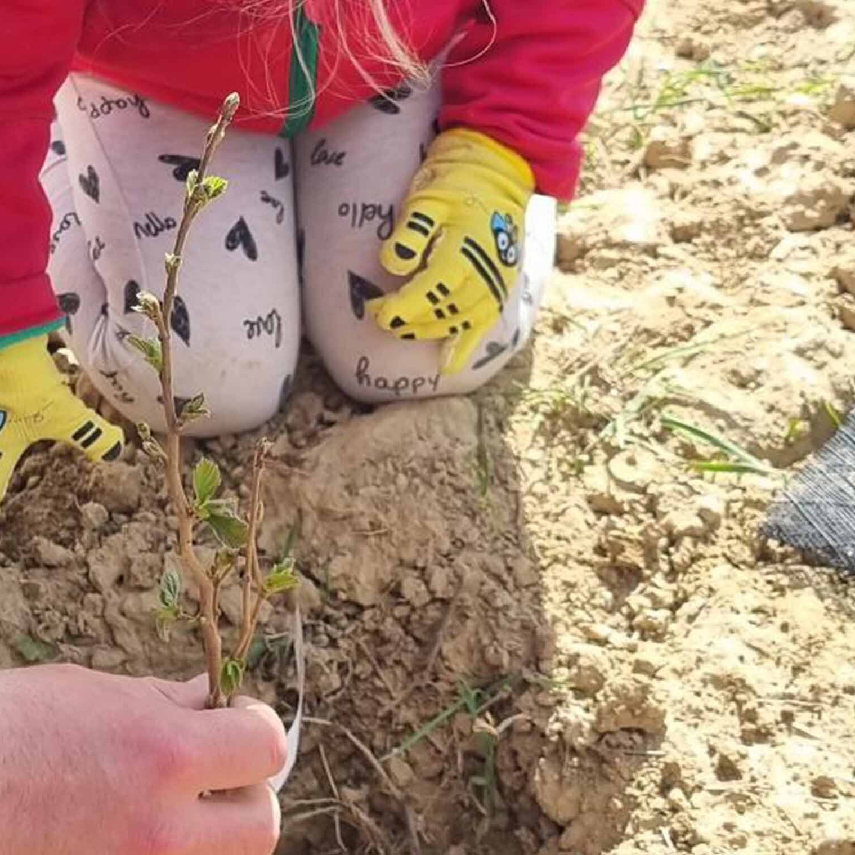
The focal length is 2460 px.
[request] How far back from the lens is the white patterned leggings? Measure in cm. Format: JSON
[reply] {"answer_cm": 117.8}
